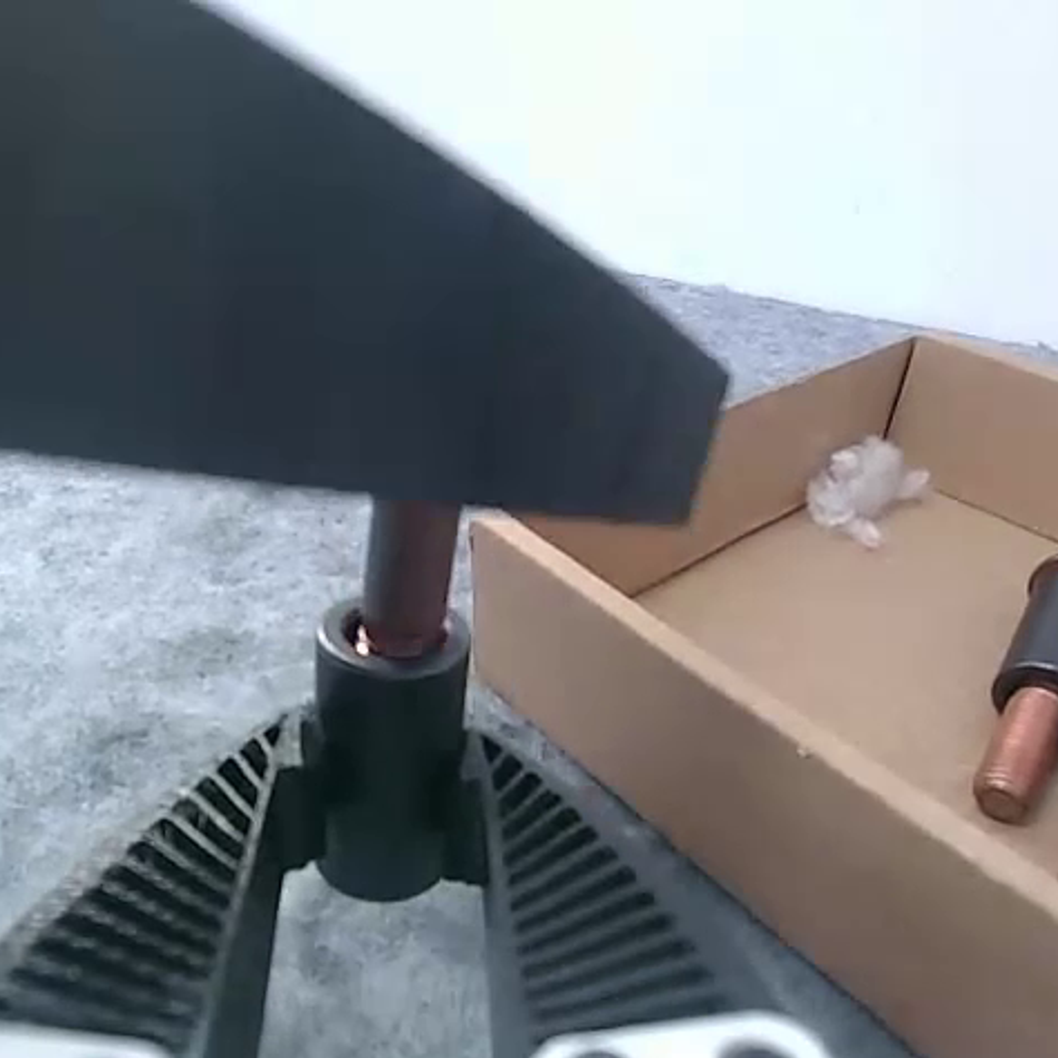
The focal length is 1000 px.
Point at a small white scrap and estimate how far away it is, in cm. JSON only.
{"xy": [864, 478], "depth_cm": 25.2}
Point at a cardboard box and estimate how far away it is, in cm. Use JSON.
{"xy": [751, 612], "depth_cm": 22.2}
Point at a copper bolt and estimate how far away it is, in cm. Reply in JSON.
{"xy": [1025, 748], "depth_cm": 17.6}
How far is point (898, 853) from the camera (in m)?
0.123
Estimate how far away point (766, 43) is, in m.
0.390
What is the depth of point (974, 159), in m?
0.369
